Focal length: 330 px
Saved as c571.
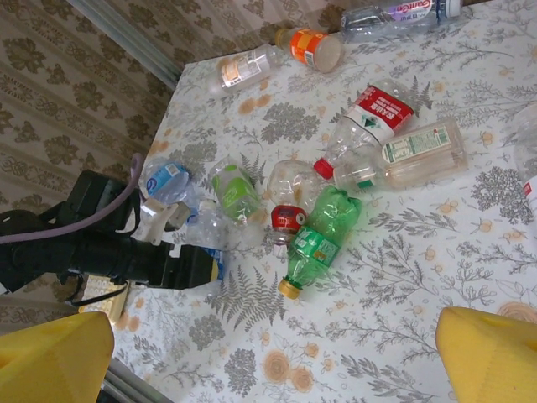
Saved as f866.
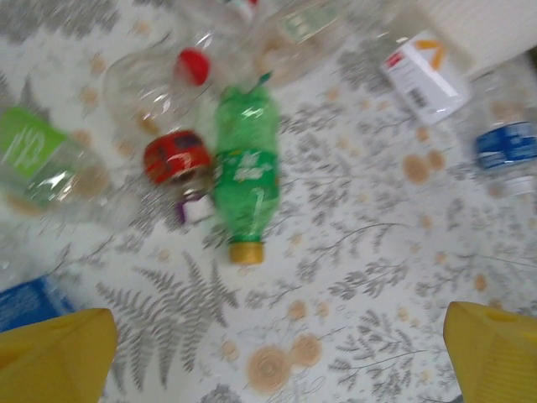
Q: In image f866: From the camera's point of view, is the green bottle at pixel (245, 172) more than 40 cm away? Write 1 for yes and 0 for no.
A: 0
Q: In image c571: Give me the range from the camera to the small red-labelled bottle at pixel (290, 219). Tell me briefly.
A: Depth: 46.6 cm.
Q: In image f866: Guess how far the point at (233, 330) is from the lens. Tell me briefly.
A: Depth: 29.3 cm.
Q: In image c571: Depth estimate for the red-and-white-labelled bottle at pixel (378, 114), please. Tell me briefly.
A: Approximately 46.9 cm.
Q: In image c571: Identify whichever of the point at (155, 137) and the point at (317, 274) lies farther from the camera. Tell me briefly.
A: That would be the point at (155, 137).
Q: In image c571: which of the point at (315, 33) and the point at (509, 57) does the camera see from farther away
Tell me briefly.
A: The point at (315, 33) lies farther out.
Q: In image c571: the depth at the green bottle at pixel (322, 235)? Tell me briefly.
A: Depth: 42.3 cm.
